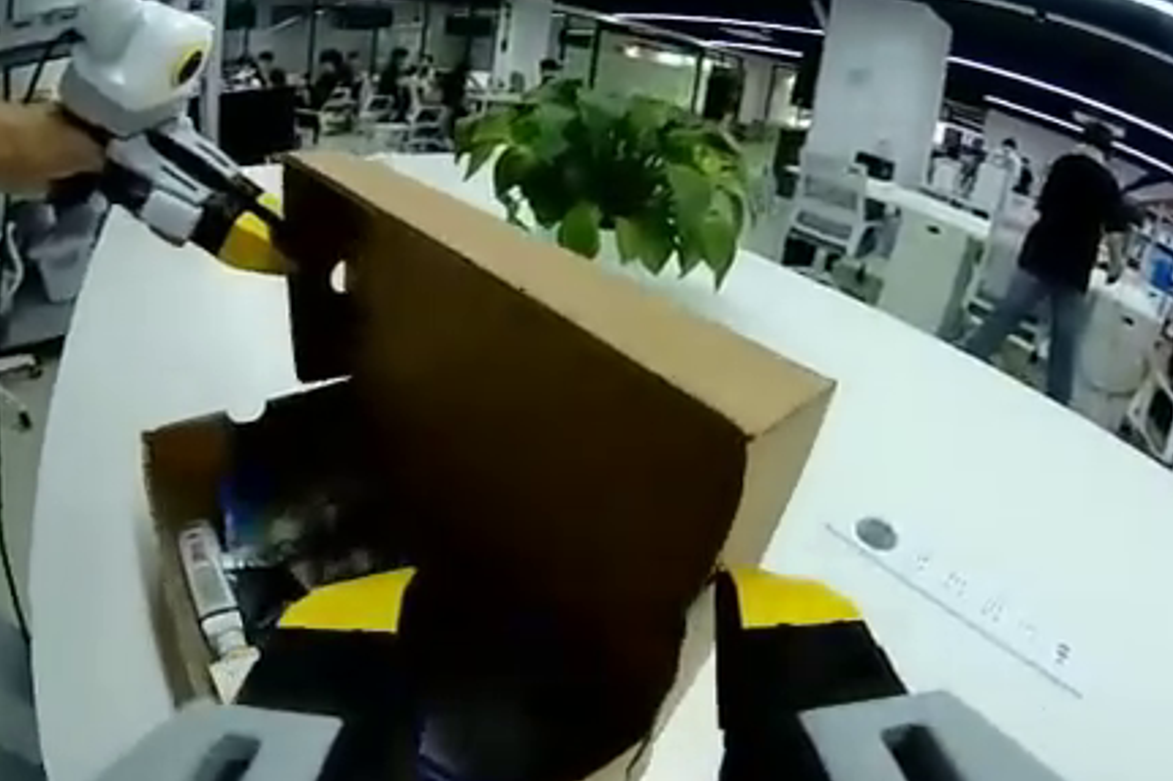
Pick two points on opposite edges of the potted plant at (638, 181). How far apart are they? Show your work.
Physical span ~ 35.8 cm
Edges: (461, 141), (748, 207)
Apparent span = sqrt((748 - 461)**2 + (207 - 141)**2) = 294 px
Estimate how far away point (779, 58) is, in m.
5.355
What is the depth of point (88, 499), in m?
0.314
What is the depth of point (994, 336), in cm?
219.9
